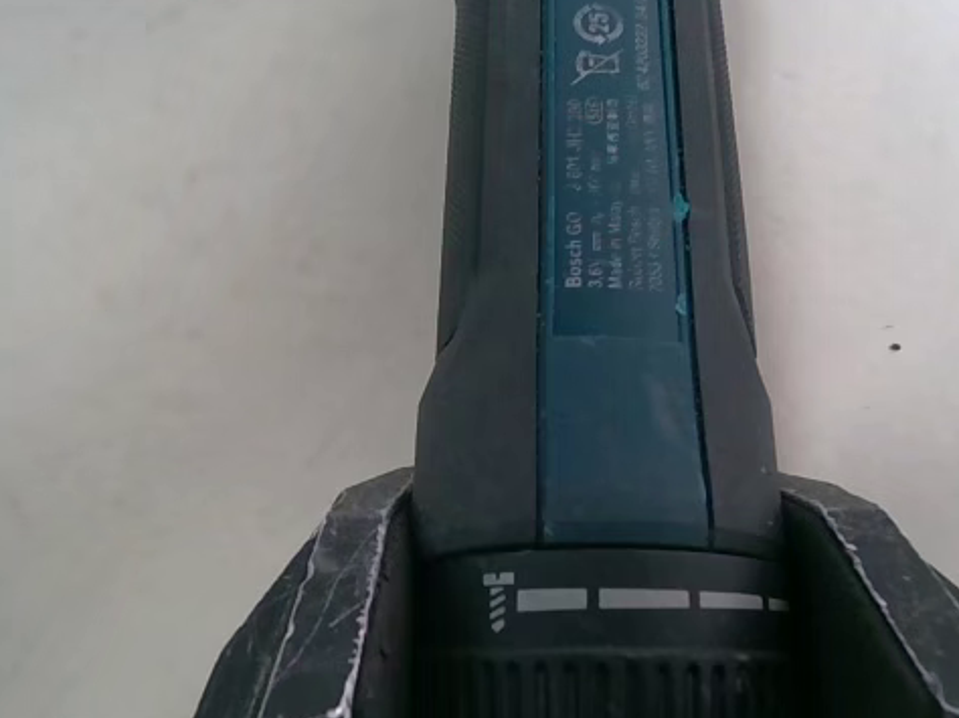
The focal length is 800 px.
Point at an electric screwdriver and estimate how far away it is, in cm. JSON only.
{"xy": [603, 694], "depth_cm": 6.8}
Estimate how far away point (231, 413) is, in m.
0.11
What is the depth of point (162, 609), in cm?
10.1
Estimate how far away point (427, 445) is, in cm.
8.0
